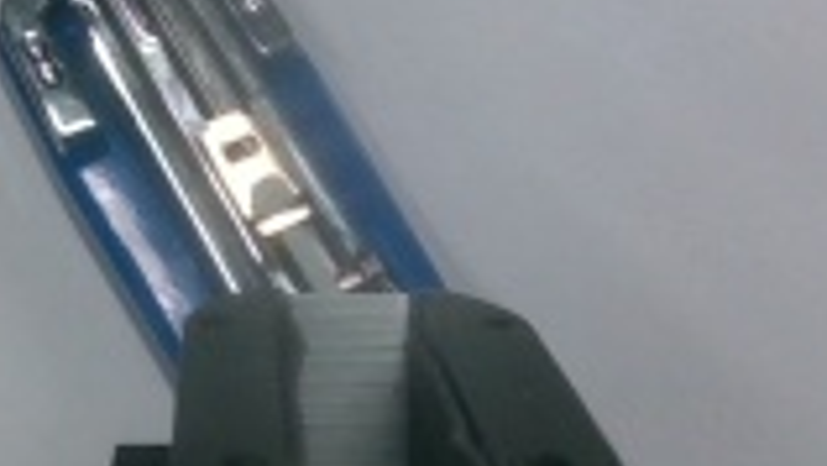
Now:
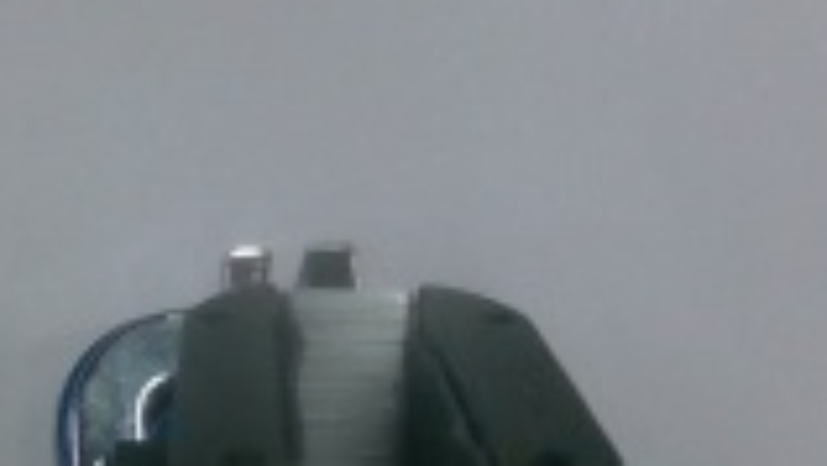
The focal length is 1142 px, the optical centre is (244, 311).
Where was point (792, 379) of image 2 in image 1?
out of view
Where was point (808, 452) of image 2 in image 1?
out of view
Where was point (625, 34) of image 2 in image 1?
out of view
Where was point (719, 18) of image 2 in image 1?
out of view
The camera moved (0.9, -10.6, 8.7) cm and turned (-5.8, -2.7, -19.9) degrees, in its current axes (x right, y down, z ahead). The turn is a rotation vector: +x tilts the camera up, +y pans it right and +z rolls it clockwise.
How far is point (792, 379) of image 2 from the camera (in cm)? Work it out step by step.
Match in image 1: out of view, so can't triangulate
Depth ≈ 16.4 cm
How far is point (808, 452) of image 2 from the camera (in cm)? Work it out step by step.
Match in image 1: out of view, so can't triangulate
Depth ≈ 16.0 cm
